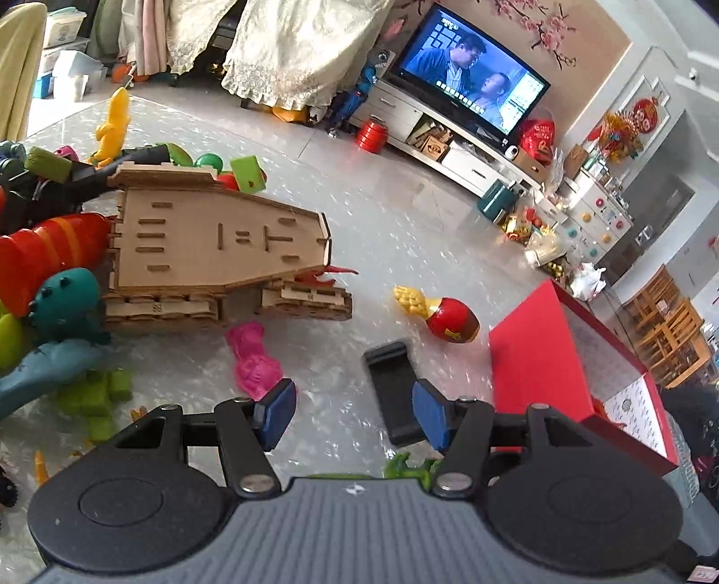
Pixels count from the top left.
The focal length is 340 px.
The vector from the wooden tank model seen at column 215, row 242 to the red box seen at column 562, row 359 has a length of 296 mm.
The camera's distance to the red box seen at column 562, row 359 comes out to 250 mm.
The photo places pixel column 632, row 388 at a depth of 380 mm.
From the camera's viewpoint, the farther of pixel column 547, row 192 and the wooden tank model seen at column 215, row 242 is pixel column 547, row 192.
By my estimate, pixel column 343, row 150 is 1670 mm from the camera.
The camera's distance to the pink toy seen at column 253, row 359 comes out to 220 mm.
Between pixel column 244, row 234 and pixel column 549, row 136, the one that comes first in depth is pixel column 244, row 234.
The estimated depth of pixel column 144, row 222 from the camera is 190 mm.
